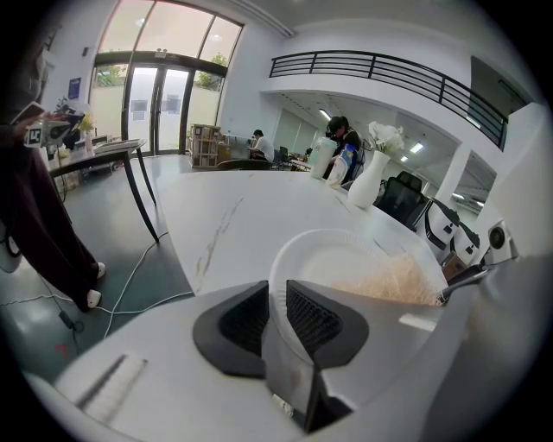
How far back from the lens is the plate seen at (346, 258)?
About 0.148 m.
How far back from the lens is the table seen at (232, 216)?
About 0.190 m.
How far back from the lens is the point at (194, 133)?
About 2.072 m.
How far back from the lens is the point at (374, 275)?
About 0.135 m.
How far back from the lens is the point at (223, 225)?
About 0.168 m.
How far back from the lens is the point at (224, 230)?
About 0.160 m.
